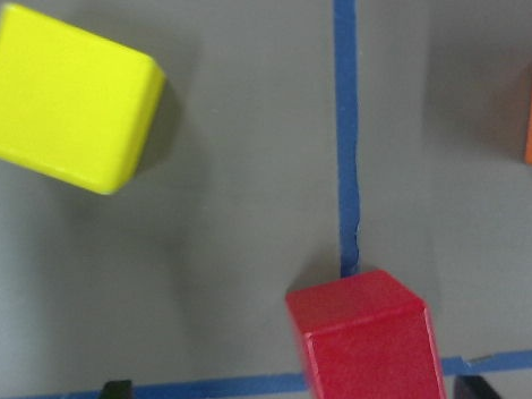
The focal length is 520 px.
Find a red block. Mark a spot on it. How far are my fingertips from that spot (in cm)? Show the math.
Where the fingertips would meet: pixel (289, 390), depth ~ 16.0 cm
Red block: pixel (365, 332), depth ~ 19.5 cm
Forward = object depth - fingertip depth = 19.5 - 16.0 = 3.5 cm
Right of the fingertips ~ 3.1 cm
Down from the fingertips ~ -0.9 cm
Total distance = sqrt(forward**2 + right**2 + down**2) = sqrt(3.5**2 + 3.1**2 + (-0.9)**2) = 4.8 cm
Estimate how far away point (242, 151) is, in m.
0.230
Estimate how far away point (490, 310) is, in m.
0.252
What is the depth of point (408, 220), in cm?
24.2
